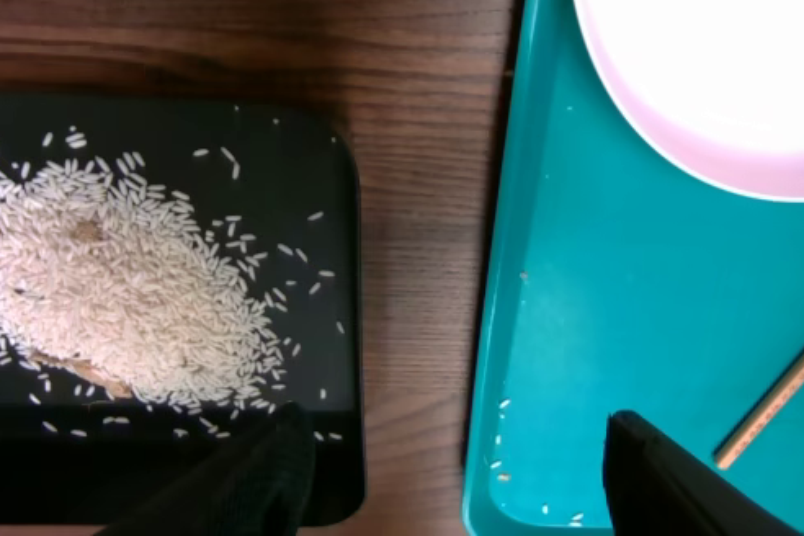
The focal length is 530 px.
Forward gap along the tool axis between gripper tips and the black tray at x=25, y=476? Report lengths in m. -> Counting only the direction the gripper points, the black tray at x=25, y=476 is ahead of the jaw tips by 0.099 m.
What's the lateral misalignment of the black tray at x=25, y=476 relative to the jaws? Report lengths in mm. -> In the left-right direction, the black tray at x=25, y=476 is displaced from the claw by 201 mm to the left.
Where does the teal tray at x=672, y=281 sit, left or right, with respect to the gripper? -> Relative to the end effector, the teal tray at x=672, y=281 falls on the right.
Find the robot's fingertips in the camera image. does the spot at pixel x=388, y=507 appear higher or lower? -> The spot at pixel x=388, y=507 is lower in the camera image.
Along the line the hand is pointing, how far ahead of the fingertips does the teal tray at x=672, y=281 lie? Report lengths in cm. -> The approach depth from the fingertips to the teal tray at x=672, y=281 is about 12.8 cm.
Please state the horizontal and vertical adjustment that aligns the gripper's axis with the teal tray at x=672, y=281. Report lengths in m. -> In the gripper's frame, pointing the fingers straight at the teal tray at x=672, y=281 calls for a shift of 0.092 m to the right and 0.044 m down.
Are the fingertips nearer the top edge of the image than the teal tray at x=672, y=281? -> No.
